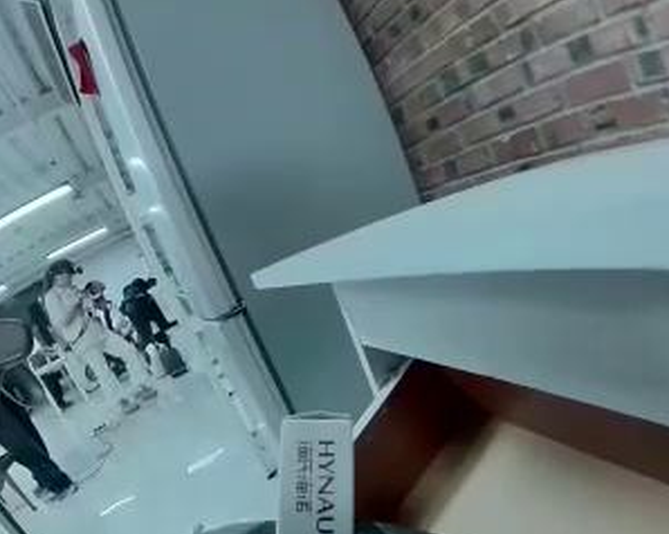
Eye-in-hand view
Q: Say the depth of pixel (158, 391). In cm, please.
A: ~287 cm
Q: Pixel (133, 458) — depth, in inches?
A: ~68 in
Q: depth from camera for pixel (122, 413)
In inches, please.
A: ~101 in
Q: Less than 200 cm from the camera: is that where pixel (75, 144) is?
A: Nope
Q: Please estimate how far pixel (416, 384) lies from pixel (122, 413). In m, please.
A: ~3.28 m
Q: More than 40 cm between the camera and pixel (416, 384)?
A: Nope
